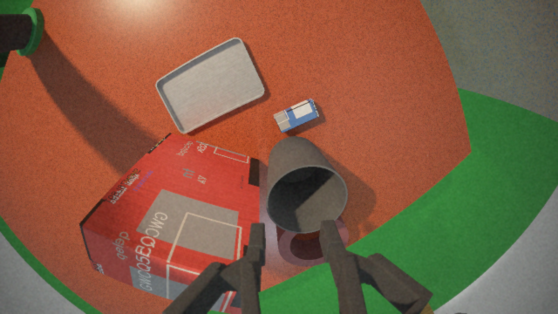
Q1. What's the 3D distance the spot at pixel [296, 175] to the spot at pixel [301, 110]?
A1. approx. 100 mm

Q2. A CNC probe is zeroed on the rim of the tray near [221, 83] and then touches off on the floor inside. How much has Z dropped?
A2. approx. 8 mm

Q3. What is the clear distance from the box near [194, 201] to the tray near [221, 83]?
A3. approx. 8 mm

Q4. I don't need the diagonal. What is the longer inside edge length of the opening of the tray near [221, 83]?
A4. approx. 122 mm

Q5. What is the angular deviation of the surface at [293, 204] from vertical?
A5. approx. 4°

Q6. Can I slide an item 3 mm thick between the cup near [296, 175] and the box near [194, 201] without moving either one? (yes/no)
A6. yes

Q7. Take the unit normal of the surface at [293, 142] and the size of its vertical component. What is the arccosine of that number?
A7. approx. 86°

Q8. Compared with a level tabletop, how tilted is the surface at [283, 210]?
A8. approx. 86°

